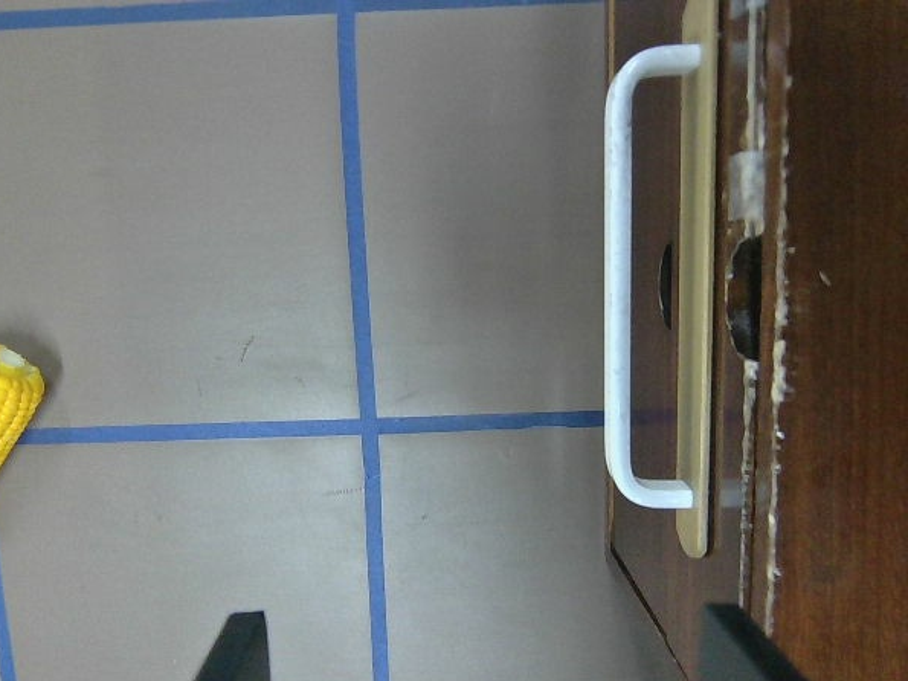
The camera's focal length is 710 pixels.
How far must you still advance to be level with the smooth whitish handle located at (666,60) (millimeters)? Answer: 99 millimeters
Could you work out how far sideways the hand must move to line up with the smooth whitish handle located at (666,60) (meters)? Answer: 0.069 meters right
